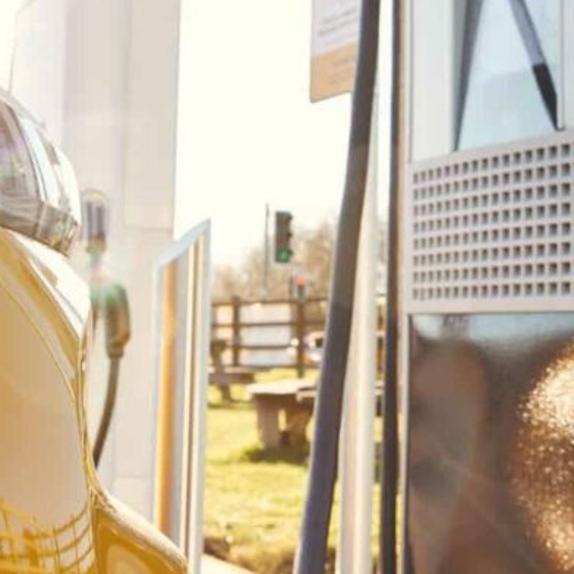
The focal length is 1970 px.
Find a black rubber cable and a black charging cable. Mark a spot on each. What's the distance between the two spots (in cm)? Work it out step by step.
Black rubber cable: at (107, 409), depth ≈ 440.3 cm
Black charging cable: at (114, 350), depth ≈ 471.4 cm
Difference across the image ≈ 10.0 cm
Depth difference = 471.4 − 440.3 = 31.1 cm
Total distance = √(difference across the image² + depth difference²) = √(10.0² + 31.1²) = 32.7 cm
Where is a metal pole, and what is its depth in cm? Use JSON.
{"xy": [362, 445], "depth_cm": 433.1}
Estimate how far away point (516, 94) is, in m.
2.999
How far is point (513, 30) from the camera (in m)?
3.021
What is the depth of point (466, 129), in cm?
308.6
